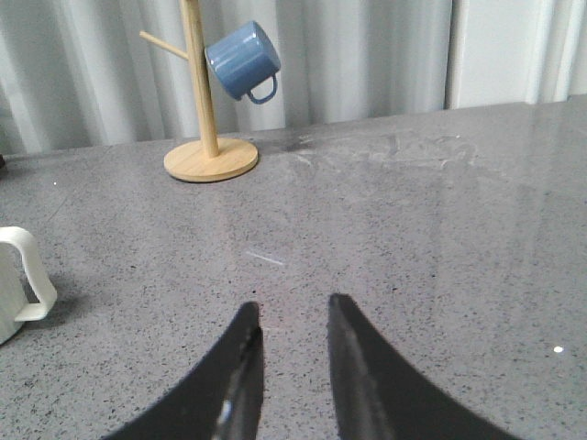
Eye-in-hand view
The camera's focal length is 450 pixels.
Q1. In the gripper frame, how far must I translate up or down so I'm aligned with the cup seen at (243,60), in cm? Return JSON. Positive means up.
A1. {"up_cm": 5.1}

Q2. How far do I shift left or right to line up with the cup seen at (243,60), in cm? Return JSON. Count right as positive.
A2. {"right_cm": -5.5}

